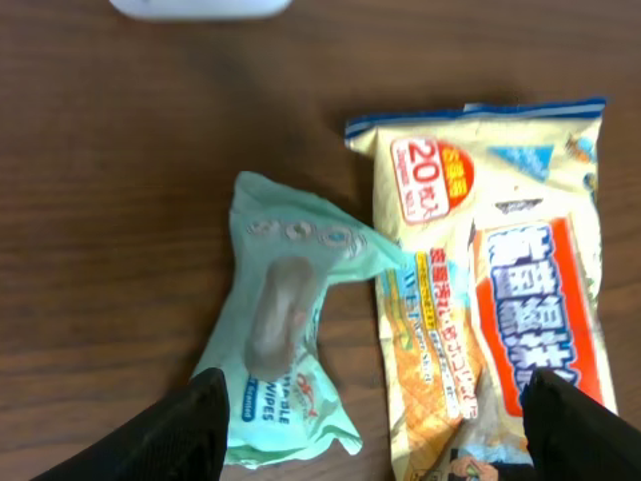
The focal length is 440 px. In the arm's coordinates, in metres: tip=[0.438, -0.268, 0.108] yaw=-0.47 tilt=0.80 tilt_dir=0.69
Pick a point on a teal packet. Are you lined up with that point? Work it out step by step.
Teal packet: pixel (306, 249)
Spot straight below the gripper: (297, 378)
Offset right in the image ≈ 0.002 m
Offset up in the image ≈ 0.049 m
Image right, in the arm's axes = (cos(yaw), sin(yaw)) = (cos(-0.47), sin(-0.47)) = (0.892, -0.453)
Image up, in the arm's axes = (-sin(yaw), cos(yaw)) = (0.453, 0.892)
Move = offset right * image right + offset up * image up = 0.002 * (0.892, -0.453) + 0.049 * (0.453, 0.892) = (0.024, 0.043) m
Goal = tip + move = (0.438, -0.268) + (0.024, 0.043) = (0.462, -0.225) m
Distance to move = sqrt(0.024^2 + 0.043^2) = 0.049 m
Lined up (within 0.02 m)? 0.049 >= 0.02, so no
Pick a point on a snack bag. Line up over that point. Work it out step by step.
Snack bag: pixel (484, 189)
Spot straight below the gripper: (297, 378)
Offset right in the image ≈ 0.072 m
Offset up in the image ≈ 0.078 m
Image right, in the arm's axes = (cos(yaw), sin(yaw)) = (cos(-0.47), sin(-0.47)) = (0.892, -0.453)
Image up, in the arm's axes = (-sin(yaw), cos(yaw)) = (0.453, 0.892)
Move = offset right * image right + offset up * image up = 0.072 * (0.892, -0.453) + 0.078 * (0.453, 0.892) = (0.100, 0.037) m
Goal = tip + move = (0.438, -0.268) + (0.100, 0.037) = (0.538, -0.231) m
Distance to move = sqrt(0.100^2 + 0.037^2) = 0.107 m
Lined up to begin with (within 0.02 m)? 0.107 >= 0.02, so no
